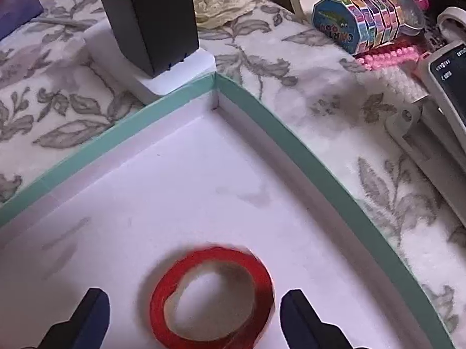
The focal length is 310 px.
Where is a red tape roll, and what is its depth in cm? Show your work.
Pixel: (238, 342)
Opposite edges: (154, 289), (269, 317)
Apparent size = √((269 − 154)² + (317 − 289)²) = 118 px
True size ≈ 5.7 cm
Depth = focal length × true size ÷ apparent size = 310 × 5.7 ÷ 118 = 15.0 cm
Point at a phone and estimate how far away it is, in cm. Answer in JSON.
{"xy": [445, 73], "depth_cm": 11.8}
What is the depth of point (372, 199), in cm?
16.1
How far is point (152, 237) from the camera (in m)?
0.169
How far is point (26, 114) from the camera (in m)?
0.226
